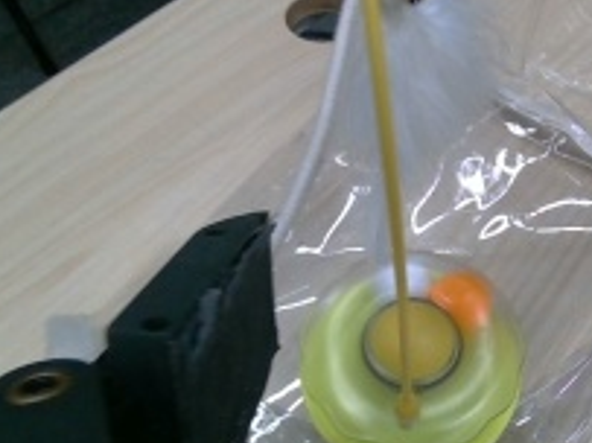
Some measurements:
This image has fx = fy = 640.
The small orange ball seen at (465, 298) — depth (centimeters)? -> 23.9 cm
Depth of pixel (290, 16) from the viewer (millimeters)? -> 422 mm
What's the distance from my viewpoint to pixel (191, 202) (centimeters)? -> 35.0 cm
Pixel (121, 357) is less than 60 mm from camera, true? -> no
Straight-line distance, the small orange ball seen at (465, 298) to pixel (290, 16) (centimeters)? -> 25.5 cm
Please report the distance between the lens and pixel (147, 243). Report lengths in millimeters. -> 340 mm
